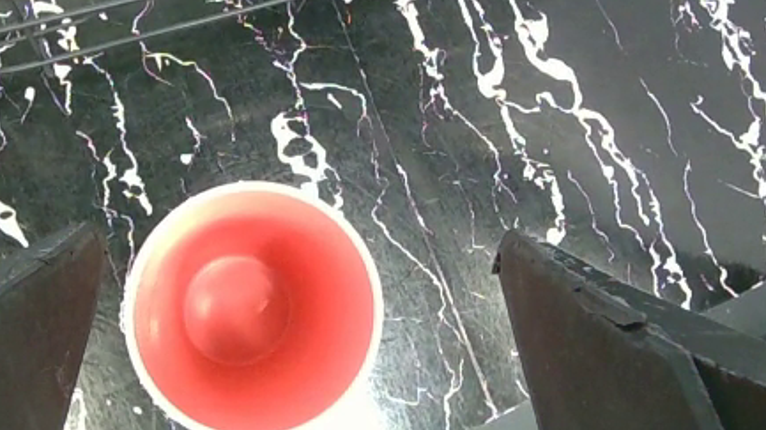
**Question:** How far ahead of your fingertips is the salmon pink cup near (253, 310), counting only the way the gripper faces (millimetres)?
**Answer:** 65mm

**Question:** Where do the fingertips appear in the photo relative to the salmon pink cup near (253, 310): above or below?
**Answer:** above

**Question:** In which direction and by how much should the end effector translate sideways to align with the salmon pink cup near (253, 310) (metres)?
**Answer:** 0.025m to the left

